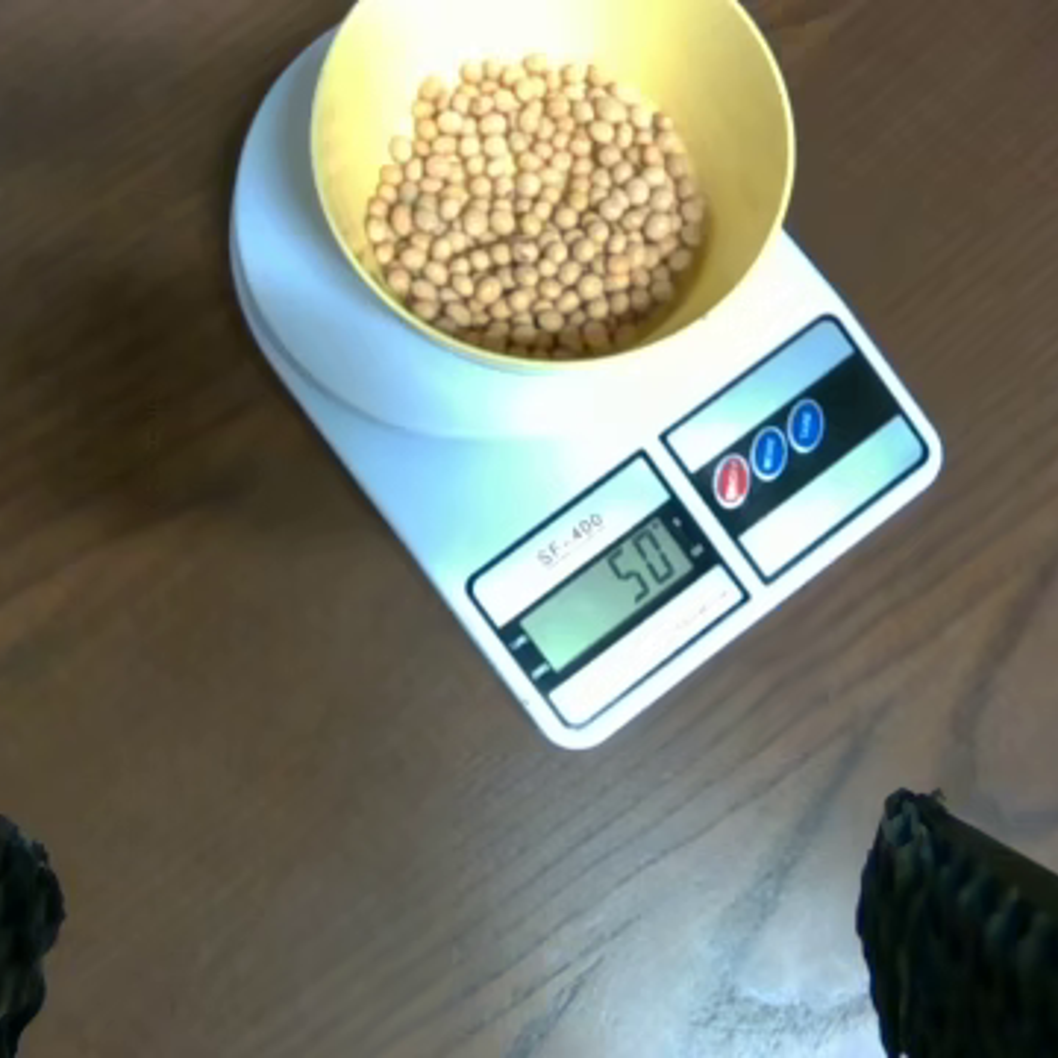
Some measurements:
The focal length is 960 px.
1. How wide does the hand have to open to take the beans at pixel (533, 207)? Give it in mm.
Approx. 92 mm
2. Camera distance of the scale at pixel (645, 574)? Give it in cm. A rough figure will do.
Approx. 28 cm
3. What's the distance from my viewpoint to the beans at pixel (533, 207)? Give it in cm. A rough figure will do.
Approx. 27 cm
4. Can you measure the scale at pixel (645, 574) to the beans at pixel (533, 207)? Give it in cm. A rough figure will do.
Approx. 11 cm
